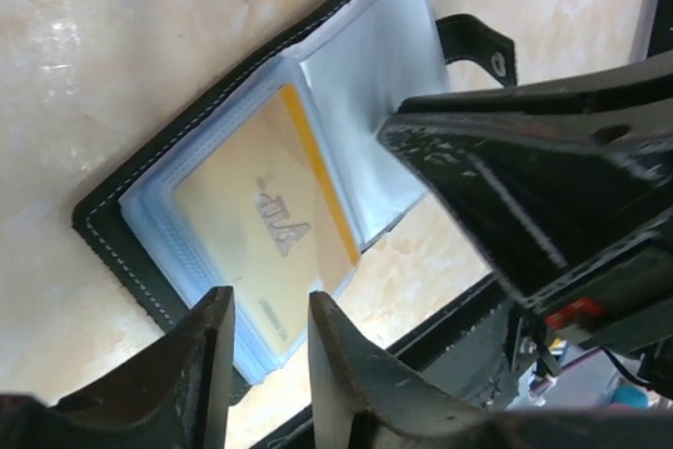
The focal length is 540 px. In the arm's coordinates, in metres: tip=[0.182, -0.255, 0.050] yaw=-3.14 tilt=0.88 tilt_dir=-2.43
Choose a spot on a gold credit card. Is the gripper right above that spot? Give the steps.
Gold credit card: at (259, 204)
Where the gripper would land: (206, 275)
Error right in the picture ~ 0.020 m
Error up in the picture ~ 0.020 m
Picture right, in the arm's axes = (cos(yaw), sin(yaw)) = (cos(-3.14), sin(-3.14)) = (-1.000, -0.002)
Picture up, in the arm's axes = (-sin(yaw), cos(yaw)) = (0.002, -1.000)
Move = error right * picture right + error up * picture up = 0.020 * (-1.000, -0.002) + 0.020 * (0.002, -1.000) = (-0.020, -0.020) m
Target = tip + move = (0.182, -0.255) + (-0.020, -0.020) = (0.162, -0.275) m
Distance to move = sqrt((-0.020)**2 + (-0.020)**2) = 0.028 m
Lined up (within 0.02 m)? 0.028 >= 0.02, so no
